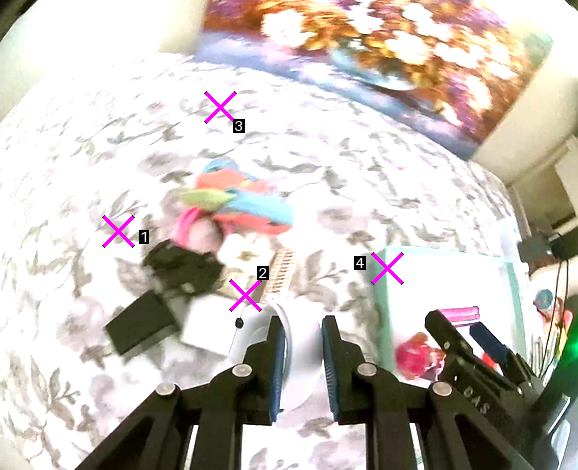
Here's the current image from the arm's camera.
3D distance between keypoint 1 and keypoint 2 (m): 0.144
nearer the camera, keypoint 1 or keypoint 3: keypoint 1
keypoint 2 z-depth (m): 0.192
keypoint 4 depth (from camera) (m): 0.218
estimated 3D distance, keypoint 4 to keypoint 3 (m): 0.299
